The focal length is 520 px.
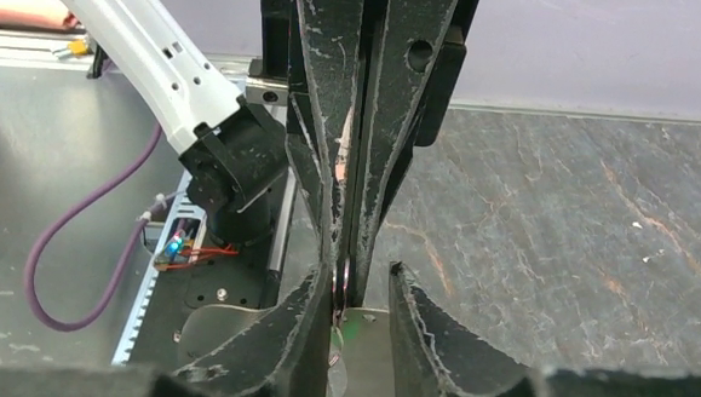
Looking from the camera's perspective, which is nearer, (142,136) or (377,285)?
(377,285)

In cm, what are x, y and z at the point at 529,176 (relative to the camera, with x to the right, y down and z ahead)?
(21.2, -2.6, 61.4)

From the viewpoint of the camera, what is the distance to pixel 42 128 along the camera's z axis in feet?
2.11

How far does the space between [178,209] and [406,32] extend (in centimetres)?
46.6

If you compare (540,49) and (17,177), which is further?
(540,49)

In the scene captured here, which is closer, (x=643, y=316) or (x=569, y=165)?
(x=643, y=316)

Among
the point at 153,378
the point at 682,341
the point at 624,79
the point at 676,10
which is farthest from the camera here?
the point at 624,79

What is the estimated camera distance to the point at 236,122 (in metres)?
0.44

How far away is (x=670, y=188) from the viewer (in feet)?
1.99

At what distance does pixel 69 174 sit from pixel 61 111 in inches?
4.61

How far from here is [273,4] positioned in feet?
0.56

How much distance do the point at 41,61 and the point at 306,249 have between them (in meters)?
0.49

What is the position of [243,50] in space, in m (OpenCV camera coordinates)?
(-0.151, -0.211, 0.758)

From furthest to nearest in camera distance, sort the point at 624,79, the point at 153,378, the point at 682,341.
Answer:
the point at 624,79
the point at 682,341
the point at 153,378

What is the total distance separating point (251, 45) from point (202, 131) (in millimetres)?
371

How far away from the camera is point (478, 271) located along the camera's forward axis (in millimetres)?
523

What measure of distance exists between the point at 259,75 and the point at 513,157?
48.7 cm

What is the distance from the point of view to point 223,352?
8.4 centimetres

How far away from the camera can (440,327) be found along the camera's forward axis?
9.4 centimetres

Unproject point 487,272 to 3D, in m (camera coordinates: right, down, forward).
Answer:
(0.138, 0.075, 0.521)

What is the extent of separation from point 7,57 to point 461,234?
661 millimetres

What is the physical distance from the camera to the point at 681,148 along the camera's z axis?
0.66 metres

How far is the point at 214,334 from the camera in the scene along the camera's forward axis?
0.46 metres
